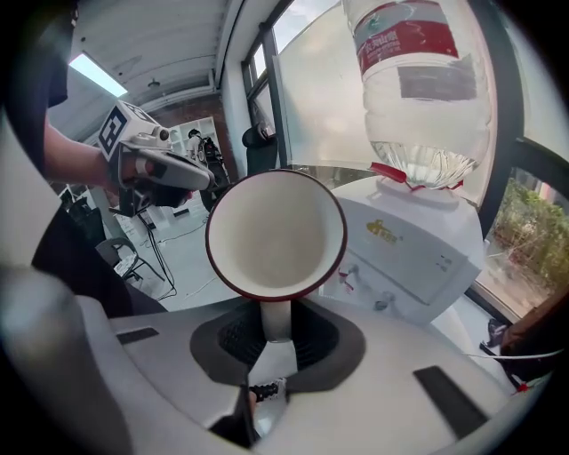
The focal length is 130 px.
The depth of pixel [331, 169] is 41.2 in.
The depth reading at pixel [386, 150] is 7.2 in.
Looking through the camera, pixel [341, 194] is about 10.1 in away.
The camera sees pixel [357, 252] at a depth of 9.9 in.
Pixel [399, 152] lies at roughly 6.2 in from the camera.
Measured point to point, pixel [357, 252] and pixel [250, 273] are 9.3 in apart.
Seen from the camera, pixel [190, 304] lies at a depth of 37.8 in.
